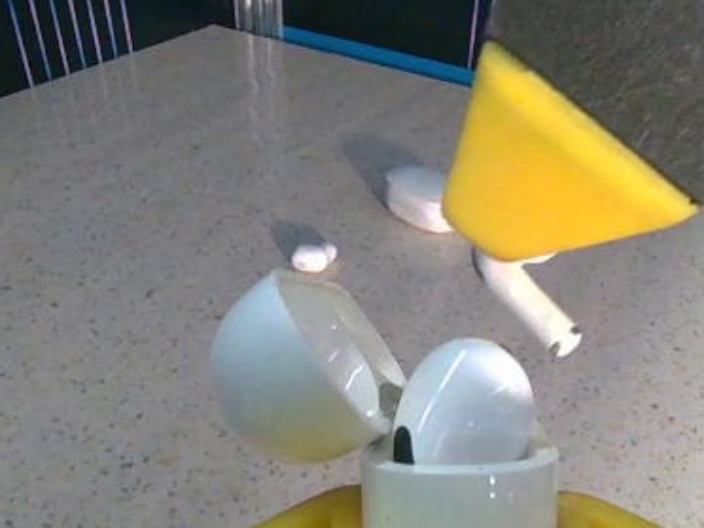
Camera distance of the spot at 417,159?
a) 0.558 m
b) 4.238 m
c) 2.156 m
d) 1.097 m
a

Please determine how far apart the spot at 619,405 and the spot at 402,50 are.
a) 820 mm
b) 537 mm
b

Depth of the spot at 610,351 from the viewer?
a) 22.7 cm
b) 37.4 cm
b

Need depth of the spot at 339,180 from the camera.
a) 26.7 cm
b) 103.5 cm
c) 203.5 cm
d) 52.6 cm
d

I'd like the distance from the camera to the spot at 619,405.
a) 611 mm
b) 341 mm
b

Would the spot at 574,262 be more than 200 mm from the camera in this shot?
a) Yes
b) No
a

